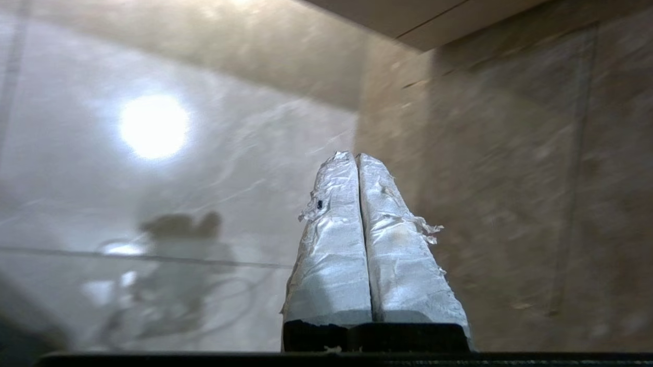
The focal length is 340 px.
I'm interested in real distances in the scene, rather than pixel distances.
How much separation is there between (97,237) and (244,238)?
19.0cm

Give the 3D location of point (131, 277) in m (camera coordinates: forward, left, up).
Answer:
(0.451, 0.261, -0.126)

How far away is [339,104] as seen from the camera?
0.623 m

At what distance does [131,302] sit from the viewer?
0.453 m

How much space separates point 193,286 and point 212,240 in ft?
0.227

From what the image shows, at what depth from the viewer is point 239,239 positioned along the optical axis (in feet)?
1.674

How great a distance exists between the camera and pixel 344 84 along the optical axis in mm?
631

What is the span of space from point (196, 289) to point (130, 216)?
0.137m

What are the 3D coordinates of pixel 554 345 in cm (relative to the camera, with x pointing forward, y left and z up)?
(31.5, -21.6, -15.3)

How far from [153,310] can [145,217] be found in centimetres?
13.1

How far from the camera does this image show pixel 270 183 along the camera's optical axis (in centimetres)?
54.1

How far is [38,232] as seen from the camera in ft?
1.326

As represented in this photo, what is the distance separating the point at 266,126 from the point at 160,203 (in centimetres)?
19.8

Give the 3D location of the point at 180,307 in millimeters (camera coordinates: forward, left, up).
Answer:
(478, 207, -177)

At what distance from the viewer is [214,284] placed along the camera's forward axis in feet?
1.624

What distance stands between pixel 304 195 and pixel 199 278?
206 mm

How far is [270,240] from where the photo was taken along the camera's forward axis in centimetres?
53.4

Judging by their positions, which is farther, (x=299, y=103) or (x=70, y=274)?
(x=299, y=103)

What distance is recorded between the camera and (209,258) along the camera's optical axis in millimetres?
493
